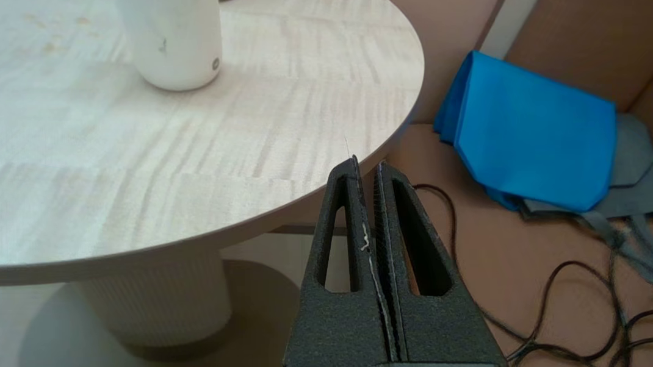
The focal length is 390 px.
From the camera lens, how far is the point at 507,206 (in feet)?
2.226

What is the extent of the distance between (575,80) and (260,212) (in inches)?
29.75

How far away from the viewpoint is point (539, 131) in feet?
2.220

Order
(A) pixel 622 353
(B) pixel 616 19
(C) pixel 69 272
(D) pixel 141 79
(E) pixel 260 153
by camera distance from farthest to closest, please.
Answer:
(B) pixel 616 19, (A) pixel 622 353, (D) pixel 141 79, (E) pixel 260 153, (C) pixel 69 272

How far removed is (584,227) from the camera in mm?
659

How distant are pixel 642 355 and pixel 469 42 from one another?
0.610 m

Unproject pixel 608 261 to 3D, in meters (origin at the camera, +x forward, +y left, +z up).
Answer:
(0.620, -0.464, -0.128)

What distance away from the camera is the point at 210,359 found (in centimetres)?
82.5

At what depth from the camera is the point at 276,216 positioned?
24.8cm

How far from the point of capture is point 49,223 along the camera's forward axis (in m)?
0.226

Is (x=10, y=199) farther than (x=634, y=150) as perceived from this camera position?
No

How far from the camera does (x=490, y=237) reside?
0.639 metres

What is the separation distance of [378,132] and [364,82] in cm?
7.3

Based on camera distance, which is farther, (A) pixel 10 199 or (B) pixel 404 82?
(B) pixel 404 82

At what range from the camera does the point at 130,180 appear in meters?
0.252

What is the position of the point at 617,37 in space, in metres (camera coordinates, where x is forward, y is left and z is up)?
(0.674, -0.520, 0.261)

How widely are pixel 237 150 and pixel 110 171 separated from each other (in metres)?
0.081

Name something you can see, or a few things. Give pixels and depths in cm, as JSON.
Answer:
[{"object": "cup", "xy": [170, 28], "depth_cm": 28.4}]
